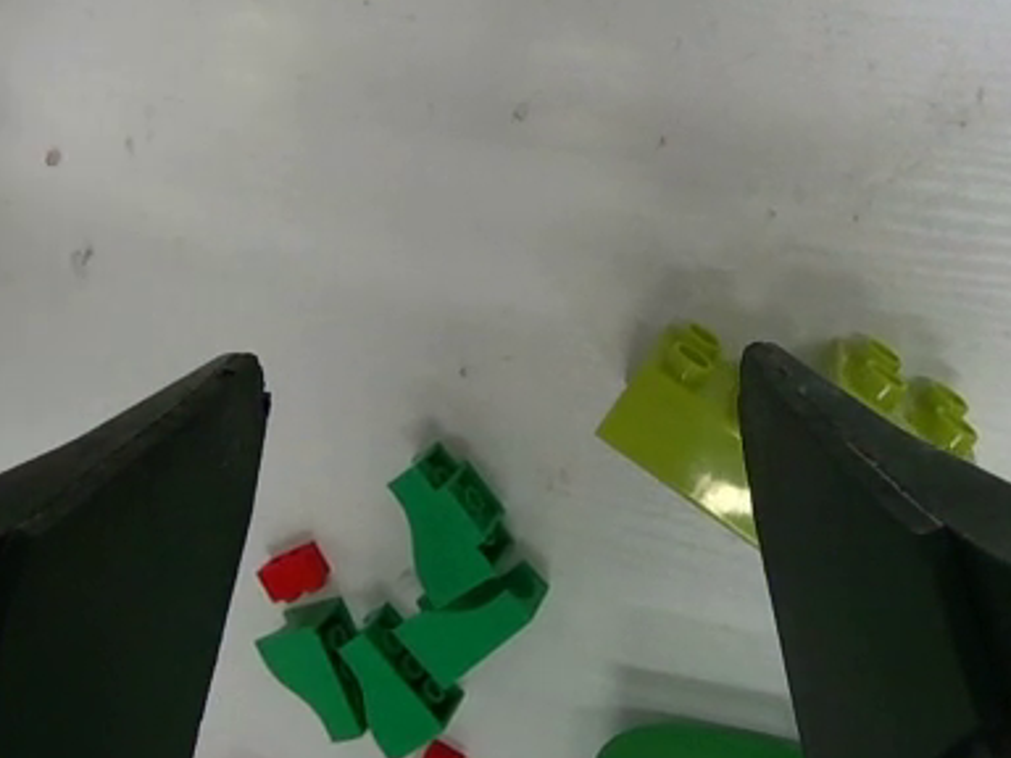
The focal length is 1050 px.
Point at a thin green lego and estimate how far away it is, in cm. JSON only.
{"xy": [301, 651], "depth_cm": 26.2}
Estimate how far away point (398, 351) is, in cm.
25.5
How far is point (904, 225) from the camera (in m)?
0.217
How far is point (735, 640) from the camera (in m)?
0.245
